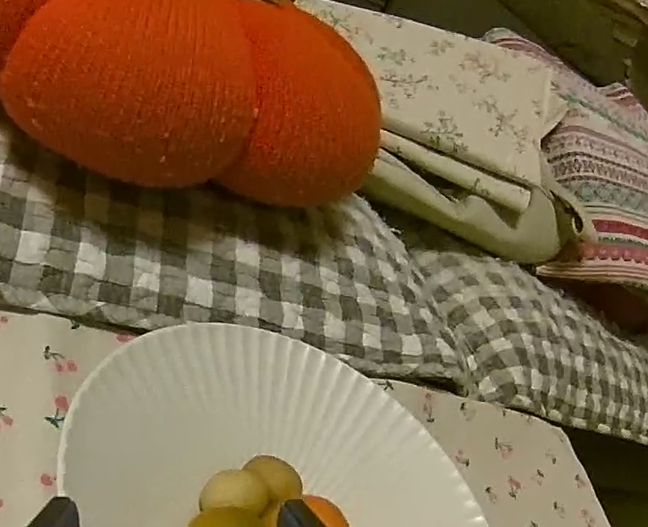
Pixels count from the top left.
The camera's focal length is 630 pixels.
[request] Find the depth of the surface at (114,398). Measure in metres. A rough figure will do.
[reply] 0.23 metres
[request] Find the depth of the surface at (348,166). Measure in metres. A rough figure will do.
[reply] 0.37 metres
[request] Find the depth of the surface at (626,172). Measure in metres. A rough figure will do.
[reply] 0.67 metres
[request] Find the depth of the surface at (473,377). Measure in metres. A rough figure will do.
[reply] 0.48 metres
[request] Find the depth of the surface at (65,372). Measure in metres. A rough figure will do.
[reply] 0.26 metres
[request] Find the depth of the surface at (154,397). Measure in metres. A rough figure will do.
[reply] 0.25 metres
